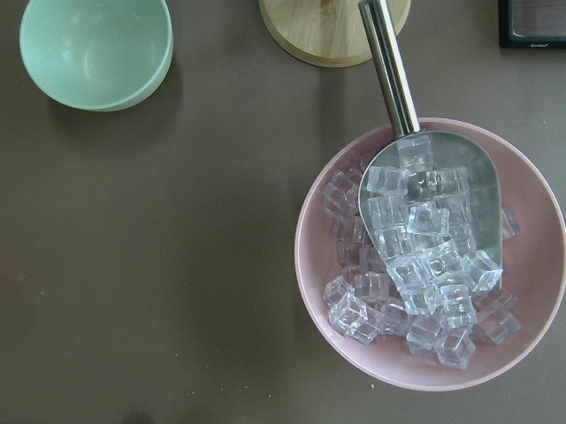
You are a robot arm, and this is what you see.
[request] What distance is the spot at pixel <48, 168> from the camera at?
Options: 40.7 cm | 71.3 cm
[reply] 40.7 cm
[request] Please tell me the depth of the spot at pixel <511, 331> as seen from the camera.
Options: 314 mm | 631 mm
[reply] 314 mm
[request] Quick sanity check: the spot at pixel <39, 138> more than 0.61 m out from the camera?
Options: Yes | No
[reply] No
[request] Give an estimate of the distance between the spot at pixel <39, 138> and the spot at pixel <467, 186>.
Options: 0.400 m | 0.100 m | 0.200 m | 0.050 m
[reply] 0.400 m
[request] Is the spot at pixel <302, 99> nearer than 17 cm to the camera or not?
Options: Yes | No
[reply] No
